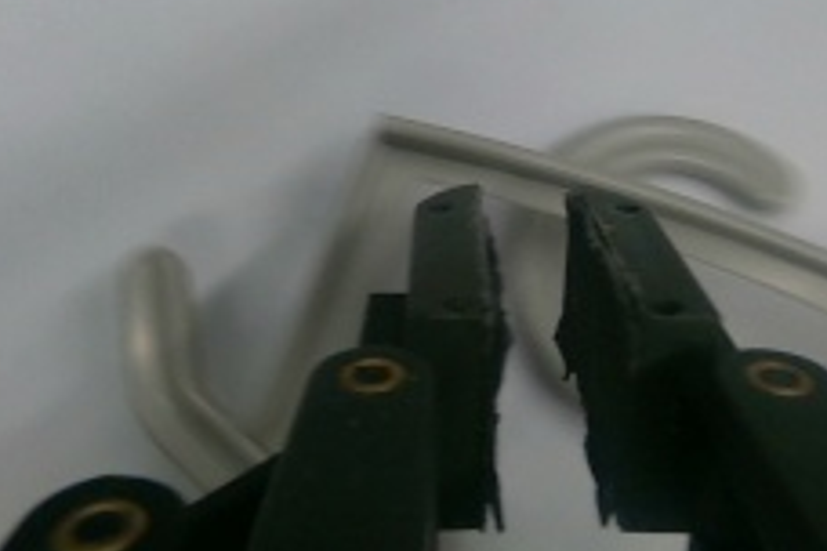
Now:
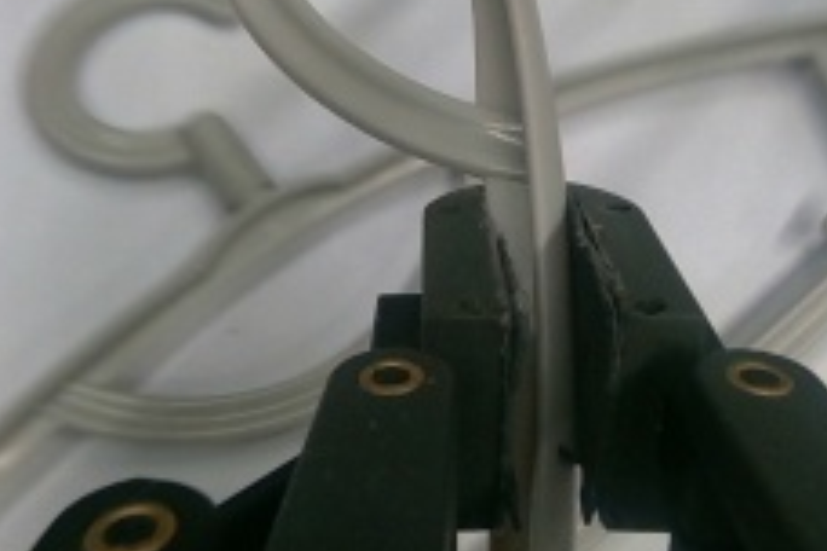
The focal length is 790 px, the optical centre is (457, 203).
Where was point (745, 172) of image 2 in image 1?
out of view
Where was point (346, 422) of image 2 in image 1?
on the gripper
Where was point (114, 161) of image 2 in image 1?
hidden
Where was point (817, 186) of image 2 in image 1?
out of view
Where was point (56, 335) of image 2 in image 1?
out of view
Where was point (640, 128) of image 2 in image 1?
out of view
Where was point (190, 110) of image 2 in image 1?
hidden
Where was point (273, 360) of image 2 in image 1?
out of view
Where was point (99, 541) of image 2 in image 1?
on the gripper
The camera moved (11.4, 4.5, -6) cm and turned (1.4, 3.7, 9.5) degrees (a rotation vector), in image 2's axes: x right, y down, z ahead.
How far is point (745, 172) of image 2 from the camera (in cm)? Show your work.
Match in image 1: out of view, so can't triangulate
Depth ~ 21.8 cm
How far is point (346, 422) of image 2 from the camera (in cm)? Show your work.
Match in image 1: it moves with the camera, so can't triangulate
Depth ~ 6.5 cm
